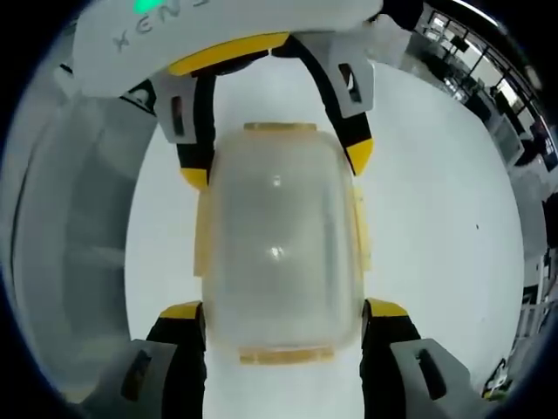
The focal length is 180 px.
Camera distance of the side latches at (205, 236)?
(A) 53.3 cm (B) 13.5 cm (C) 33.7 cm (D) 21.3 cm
B
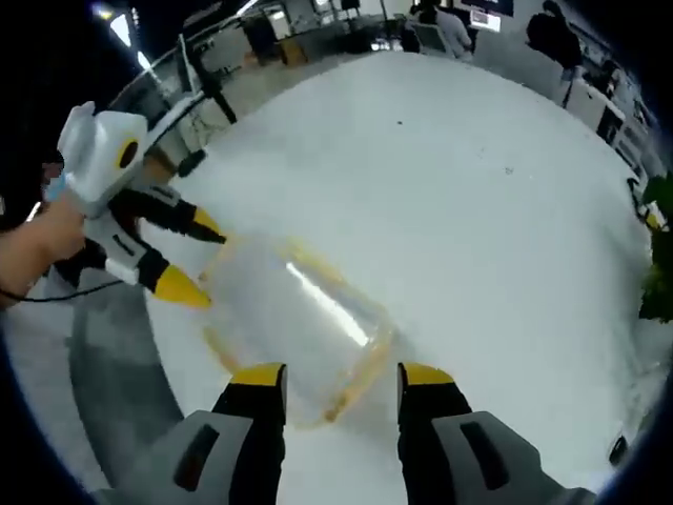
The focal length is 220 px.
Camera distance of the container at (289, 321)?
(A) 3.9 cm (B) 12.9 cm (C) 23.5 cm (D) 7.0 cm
C
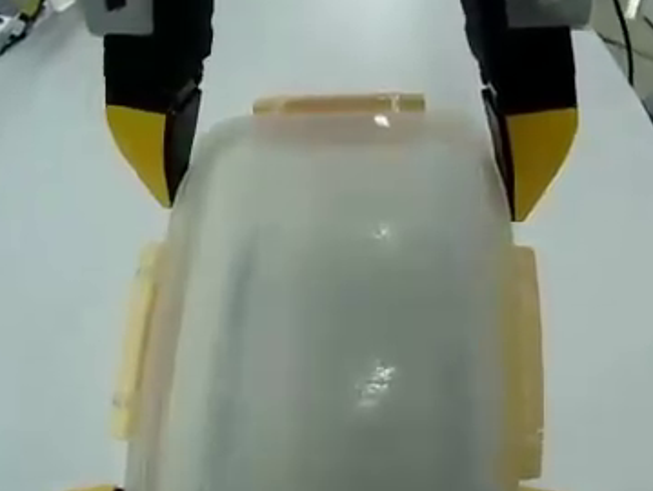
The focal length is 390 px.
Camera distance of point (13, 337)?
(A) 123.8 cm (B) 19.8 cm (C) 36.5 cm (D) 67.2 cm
B
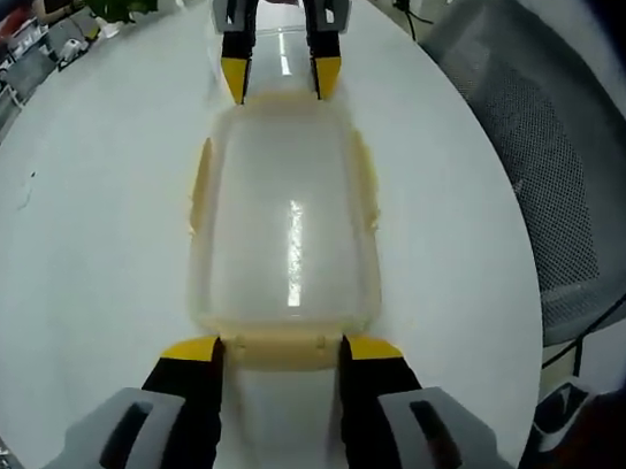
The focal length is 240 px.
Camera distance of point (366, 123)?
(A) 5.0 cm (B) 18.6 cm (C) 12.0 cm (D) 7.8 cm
B
